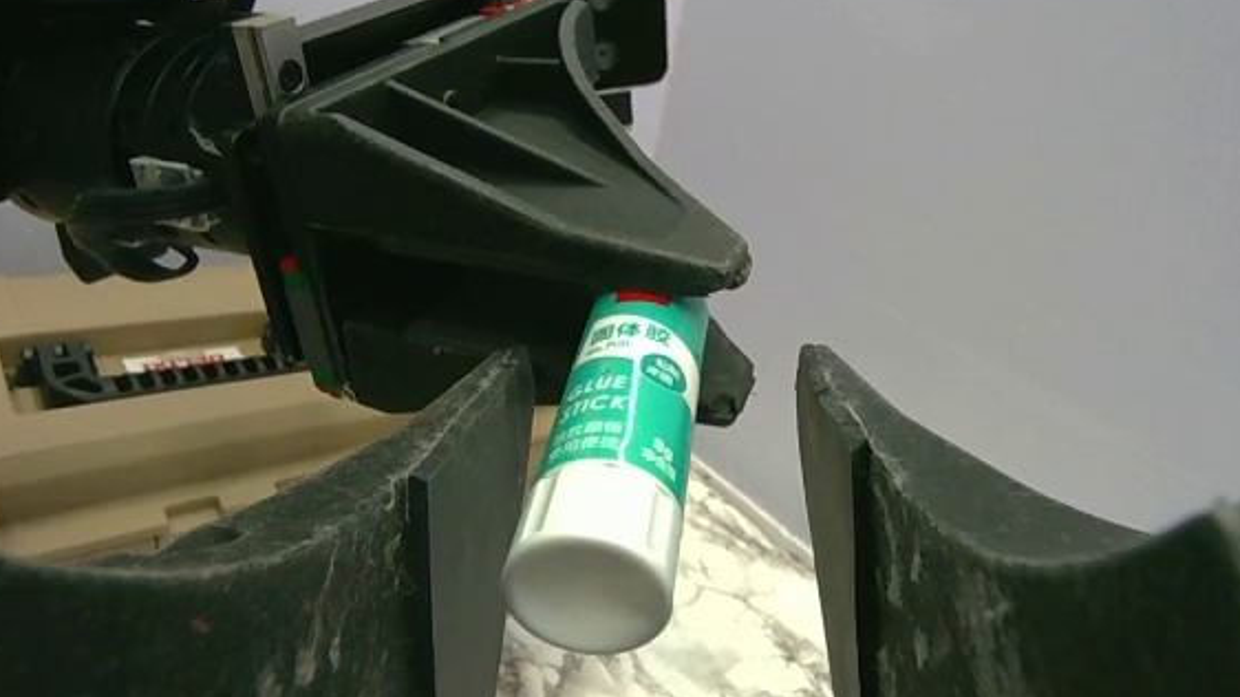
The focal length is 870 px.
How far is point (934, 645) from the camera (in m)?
0.062
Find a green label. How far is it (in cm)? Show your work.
Location: (634, 382)
Edge pixels: (569, 379), (693, 402)
Apparent span = √((693 − 569)² + (402 − 379)²) = 126 px
Physical span ≈ 1.8 cm
Distance from the camera = focal length × physical span ÷ apparent span = 870 × 1.8 ÷ 126 = 12.4 cm
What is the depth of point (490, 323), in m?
0.158
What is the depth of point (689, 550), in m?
0.759
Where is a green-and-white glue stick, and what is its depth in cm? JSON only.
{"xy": [590, 570], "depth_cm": 9.7}
